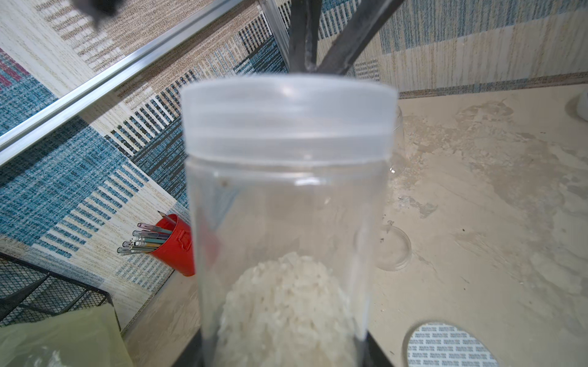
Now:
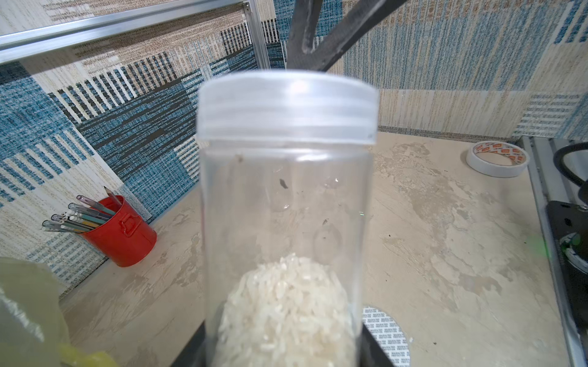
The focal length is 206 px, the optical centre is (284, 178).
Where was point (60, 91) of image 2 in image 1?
[112, 132]
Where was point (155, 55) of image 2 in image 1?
[182, 76]
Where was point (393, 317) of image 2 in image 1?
[480, 338]
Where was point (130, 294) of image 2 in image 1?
[196, 303]
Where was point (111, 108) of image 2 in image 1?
[155, 136]
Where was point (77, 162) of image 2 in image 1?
[137, 190]
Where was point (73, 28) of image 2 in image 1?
[109, 74]
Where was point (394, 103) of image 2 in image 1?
[453, 57]
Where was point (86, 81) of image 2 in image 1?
[130, 117]
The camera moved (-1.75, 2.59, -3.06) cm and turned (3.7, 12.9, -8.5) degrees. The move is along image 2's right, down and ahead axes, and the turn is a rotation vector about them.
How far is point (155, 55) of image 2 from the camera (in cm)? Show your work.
In image 1: (182, 76)
Lens distortion: small, but non-square pixels can throw off triangulation
Depth by eye ≈ 49.0 cm
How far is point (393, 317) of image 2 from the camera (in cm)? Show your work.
In image 1: (480, 338)
Lens distortion: small, but non-square pixels can throw off triangulation
Depth by eye ≈ 28.0 cm
